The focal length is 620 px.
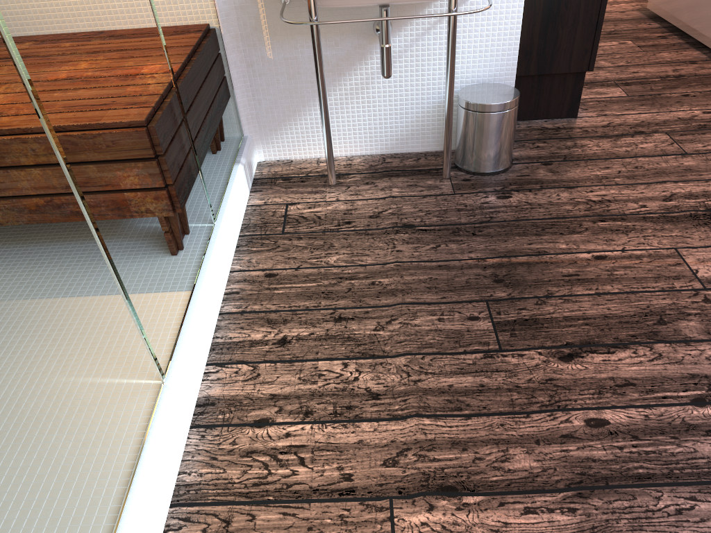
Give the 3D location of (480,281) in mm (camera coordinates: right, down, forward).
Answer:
(365, -28, 1790)

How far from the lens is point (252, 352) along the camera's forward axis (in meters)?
1.61

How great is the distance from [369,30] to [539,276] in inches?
42.9

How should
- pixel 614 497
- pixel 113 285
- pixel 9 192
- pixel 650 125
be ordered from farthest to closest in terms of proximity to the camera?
pixel 650 125 → pixel 614 497 → pixel 113 285 → pixel 9 192

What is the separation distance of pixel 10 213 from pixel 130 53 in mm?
616

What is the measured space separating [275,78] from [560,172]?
1.12m

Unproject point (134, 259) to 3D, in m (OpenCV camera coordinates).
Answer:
(-0.44, -0.06, 1.23)

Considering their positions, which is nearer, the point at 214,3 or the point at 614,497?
the point at 614,497

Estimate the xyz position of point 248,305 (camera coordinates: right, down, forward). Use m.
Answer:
(-0.31, 0.04, 1.77)

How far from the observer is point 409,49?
2240 mm

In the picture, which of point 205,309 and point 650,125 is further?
point 650,125

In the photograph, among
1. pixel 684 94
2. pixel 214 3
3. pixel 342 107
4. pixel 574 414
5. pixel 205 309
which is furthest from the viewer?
pixel 684 94

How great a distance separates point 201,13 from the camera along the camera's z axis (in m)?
1.90

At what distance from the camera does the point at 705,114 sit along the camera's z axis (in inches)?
104

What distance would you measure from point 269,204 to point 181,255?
29.5 inches

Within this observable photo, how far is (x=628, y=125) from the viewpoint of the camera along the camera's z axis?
2.58 metres

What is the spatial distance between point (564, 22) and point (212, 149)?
1.50m

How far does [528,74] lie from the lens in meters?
2.55

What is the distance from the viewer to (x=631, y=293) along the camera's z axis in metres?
1.71

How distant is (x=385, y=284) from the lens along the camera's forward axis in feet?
5.93

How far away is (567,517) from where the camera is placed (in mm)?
1202

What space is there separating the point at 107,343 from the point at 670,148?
7.24 ft

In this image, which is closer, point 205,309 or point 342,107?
point 205,309
